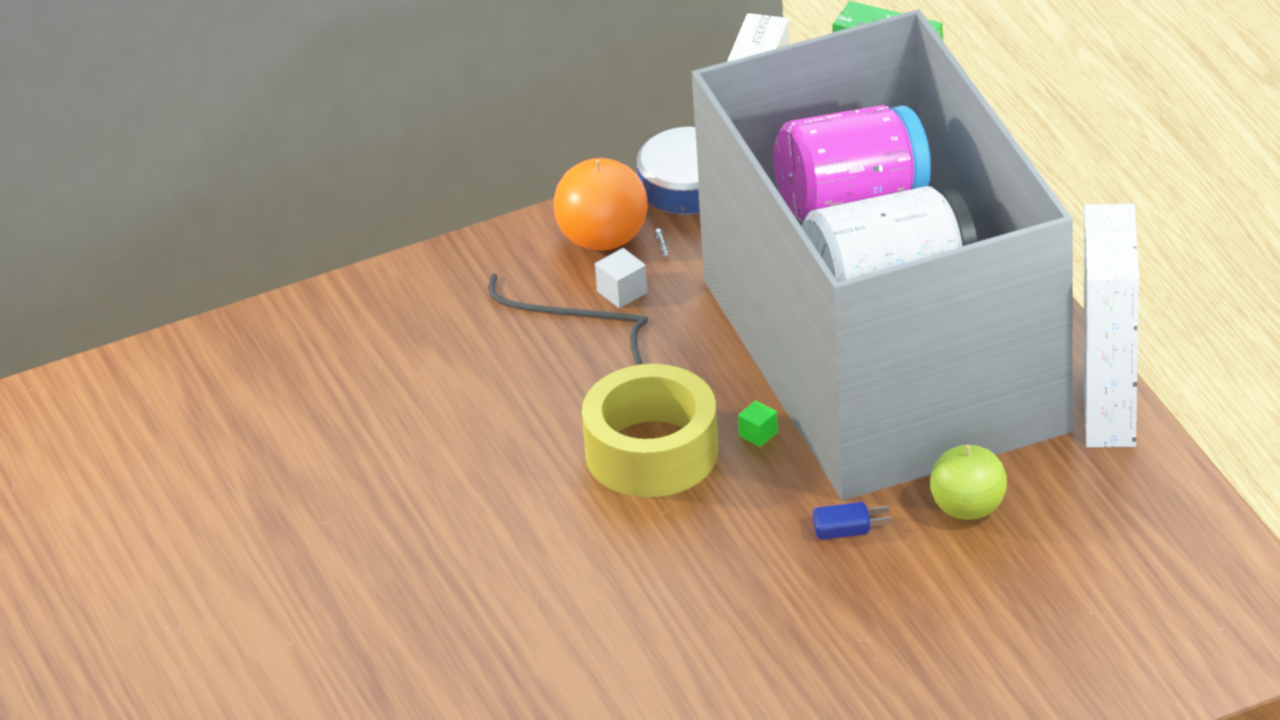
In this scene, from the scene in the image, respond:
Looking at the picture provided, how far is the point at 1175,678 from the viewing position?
12.303 ft

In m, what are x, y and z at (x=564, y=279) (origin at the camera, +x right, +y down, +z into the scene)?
(-0.063, -0.068, 4.149)

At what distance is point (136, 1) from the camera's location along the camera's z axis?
4.246 meters

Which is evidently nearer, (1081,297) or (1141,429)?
(1141,429)

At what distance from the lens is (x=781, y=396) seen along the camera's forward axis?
400.8 cm

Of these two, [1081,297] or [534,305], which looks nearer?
[534,305]

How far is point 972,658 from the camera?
3778 mm

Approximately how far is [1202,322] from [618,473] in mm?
1310

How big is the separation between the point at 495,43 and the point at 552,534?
0.683 meters

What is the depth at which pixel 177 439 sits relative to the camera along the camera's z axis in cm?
402.1

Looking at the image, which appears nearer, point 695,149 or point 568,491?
point 568,491

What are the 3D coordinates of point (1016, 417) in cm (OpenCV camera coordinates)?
(30.0, 4.6, 393.6)

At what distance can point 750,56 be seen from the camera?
157.72 inches

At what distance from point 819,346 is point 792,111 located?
27.2 centimetres

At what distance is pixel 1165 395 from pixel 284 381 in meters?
1.248

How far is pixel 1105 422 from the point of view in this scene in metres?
3.935

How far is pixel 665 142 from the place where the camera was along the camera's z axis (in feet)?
13.865
